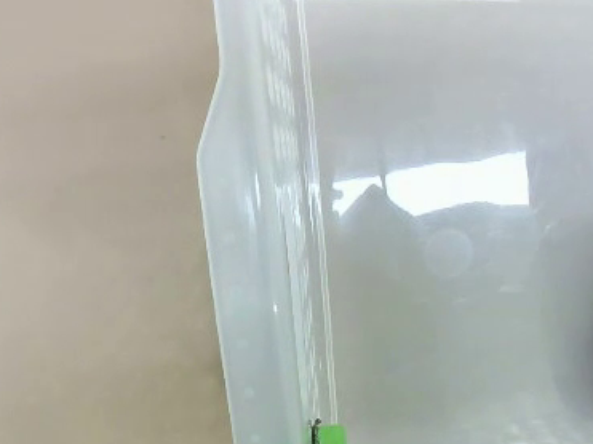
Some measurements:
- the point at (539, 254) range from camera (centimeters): 20
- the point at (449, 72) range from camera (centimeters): 18
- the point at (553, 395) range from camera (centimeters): 20
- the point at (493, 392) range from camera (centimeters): 20
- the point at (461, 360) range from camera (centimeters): 20
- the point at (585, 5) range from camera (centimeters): 18
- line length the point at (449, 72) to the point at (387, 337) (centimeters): 9
